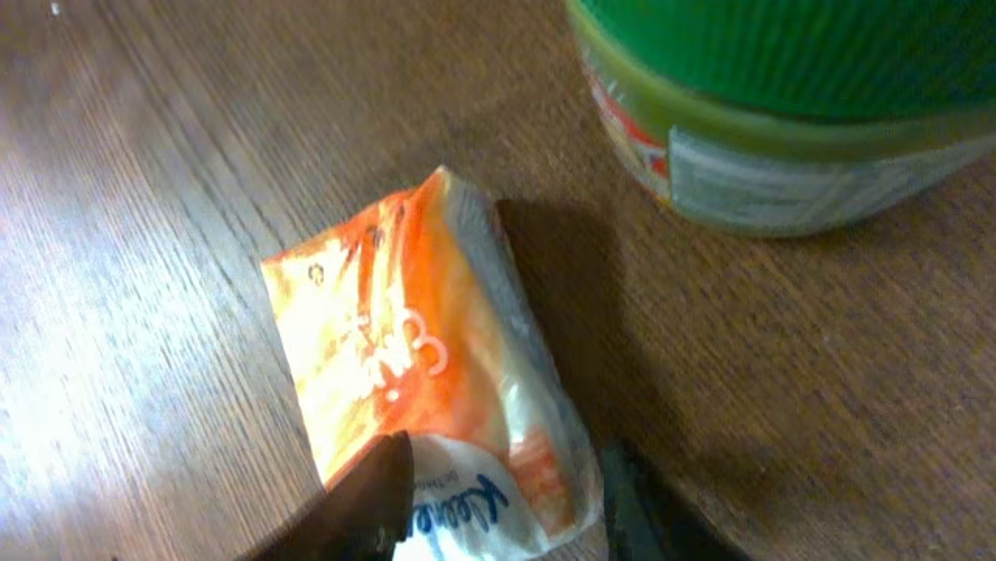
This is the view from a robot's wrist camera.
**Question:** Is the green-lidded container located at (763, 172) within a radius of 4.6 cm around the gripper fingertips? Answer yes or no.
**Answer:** No.

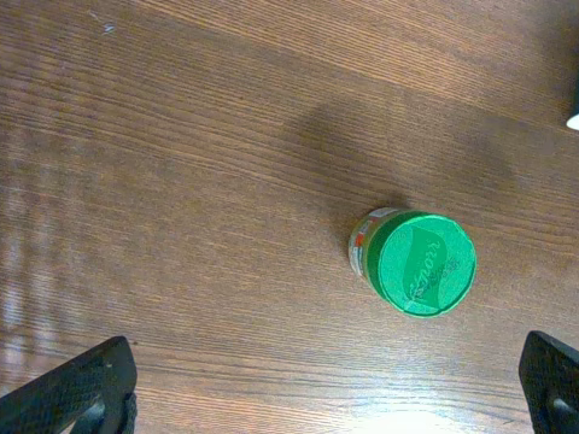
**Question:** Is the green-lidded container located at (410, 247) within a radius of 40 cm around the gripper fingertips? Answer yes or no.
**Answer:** Yes.

